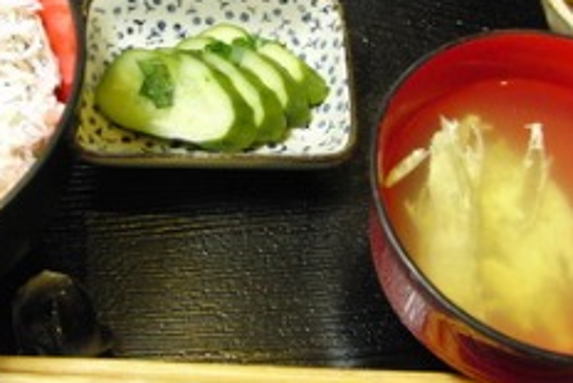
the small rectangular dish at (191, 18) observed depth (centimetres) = 41.6
